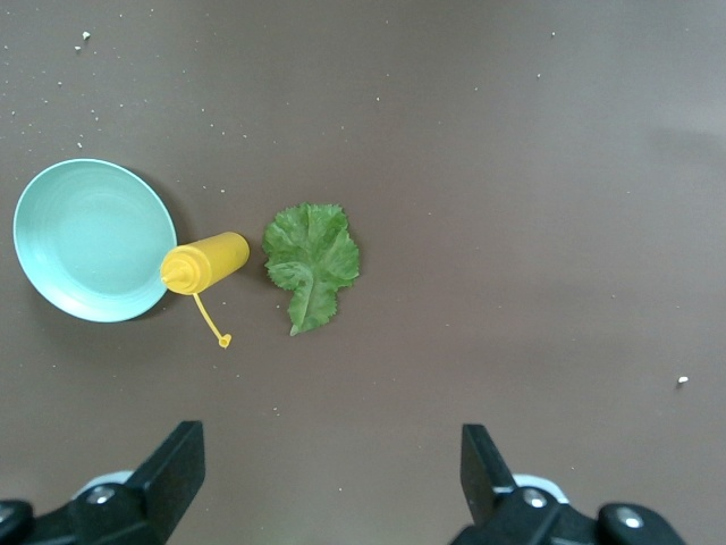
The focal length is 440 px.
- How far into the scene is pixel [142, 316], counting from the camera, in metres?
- 0.571m
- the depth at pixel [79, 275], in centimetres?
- 55.5cm
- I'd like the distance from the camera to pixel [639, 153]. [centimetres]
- 51.8cm
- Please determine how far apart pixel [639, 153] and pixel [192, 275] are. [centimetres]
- 51.9cm
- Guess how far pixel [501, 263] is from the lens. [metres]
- 0.549m
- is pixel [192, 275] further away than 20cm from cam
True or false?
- True
